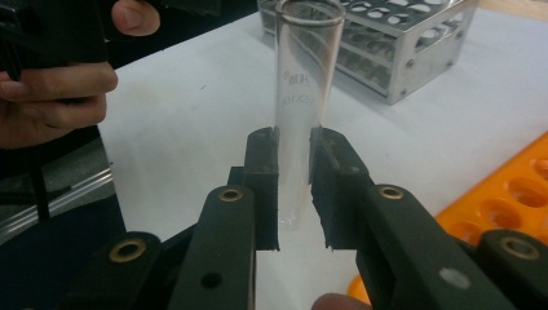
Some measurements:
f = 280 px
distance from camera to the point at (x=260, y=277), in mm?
Somewhere near 185 millimetres.
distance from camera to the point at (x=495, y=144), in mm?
Somewhere near 224 millimetres.
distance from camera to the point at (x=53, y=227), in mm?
Somewhere near 302 millimetres.
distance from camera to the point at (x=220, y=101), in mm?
Somewhere near 327 millimetres.
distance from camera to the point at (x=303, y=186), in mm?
Somewhere near 96 millimetres.
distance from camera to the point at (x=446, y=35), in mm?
Somewhere near 261 millimetres.
